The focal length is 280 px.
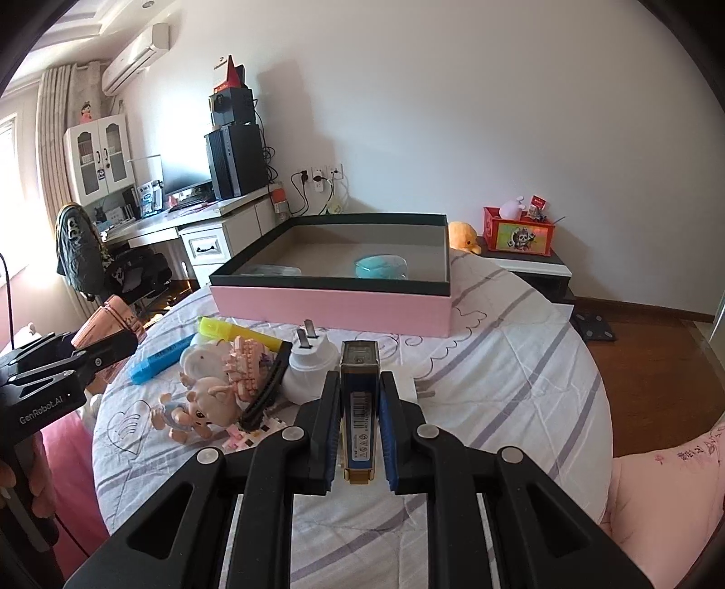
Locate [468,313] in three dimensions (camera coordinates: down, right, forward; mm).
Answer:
(3, 123, 293)

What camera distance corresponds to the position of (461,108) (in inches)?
40.18

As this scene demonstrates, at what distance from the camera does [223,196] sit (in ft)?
3.938

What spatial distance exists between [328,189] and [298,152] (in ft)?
0.922

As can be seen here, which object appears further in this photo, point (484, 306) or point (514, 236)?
point (514, 236)

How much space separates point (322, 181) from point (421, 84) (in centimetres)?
74.7

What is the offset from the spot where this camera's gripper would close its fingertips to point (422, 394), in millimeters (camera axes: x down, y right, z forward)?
(31, 51, 82)

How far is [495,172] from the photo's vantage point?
1150mm

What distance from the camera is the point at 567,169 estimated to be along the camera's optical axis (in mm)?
1006

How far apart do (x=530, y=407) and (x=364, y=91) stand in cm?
147.6

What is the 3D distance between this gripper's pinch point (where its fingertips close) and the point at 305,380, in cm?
7.9

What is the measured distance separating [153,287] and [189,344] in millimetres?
1680

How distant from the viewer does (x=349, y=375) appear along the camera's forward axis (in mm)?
106

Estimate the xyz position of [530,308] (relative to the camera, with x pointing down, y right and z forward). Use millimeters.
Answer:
(-2, 203, 284)

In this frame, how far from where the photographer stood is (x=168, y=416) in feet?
0.553

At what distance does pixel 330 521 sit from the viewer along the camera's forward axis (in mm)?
133

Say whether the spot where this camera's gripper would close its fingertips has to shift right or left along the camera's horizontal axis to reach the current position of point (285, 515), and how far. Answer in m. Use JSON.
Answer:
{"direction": "left", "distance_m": 0.016}

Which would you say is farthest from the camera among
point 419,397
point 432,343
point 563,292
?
point 563,292

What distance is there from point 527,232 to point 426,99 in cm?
79.8

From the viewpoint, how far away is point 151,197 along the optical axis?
5.383 ft

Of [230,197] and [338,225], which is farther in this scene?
[230,197]

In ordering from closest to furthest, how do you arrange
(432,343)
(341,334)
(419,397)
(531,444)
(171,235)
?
(531,444) → (419,397) → (432,343) → (341,334) → (171,235)

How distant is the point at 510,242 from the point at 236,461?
1.346m

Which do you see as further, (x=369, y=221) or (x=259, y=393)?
(x=369, y=221)

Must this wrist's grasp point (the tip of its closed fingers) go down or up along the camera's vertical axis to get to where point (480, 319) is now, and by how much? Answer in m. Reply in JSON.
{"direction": "up", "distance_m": 0.027}

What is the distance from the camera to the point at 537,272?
99.6 centimetres

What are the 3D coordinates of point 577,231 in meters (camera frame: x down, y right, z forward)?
(-0.442, 1.228, 1.158)
